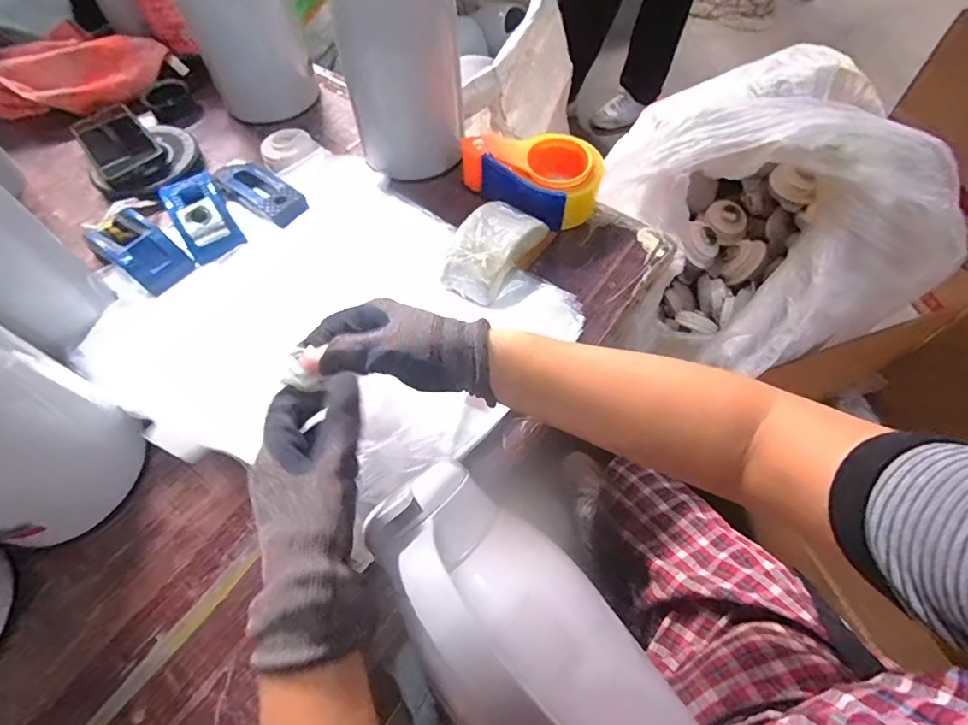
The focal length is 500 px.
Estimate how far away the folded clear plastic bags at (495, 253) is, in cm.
54.6
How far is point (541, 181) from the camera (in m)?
0.567
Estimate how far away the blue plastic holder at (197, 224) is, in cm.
58.4
